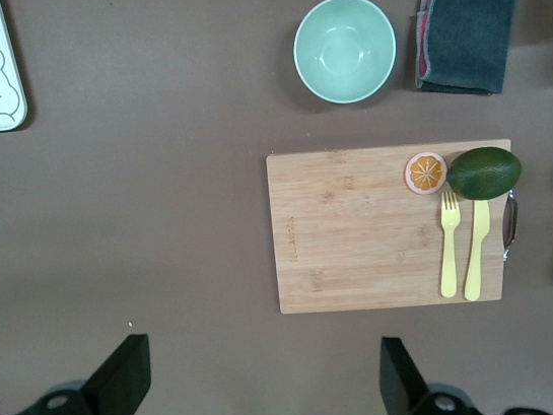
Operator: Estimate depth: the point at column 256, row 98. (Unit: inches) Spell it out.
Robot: Twenty-one inches
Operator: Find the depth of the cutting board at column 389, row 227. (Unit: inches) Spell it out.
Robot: Twenty-two inches
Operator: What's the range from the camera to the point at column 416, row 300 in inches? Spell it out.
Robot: Twenty-three inches
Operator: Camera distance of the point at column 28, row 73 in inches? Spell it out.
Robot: Twenty-one inches
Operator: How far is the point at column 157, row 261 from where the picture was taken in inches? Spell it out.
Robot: Twenty-four inches
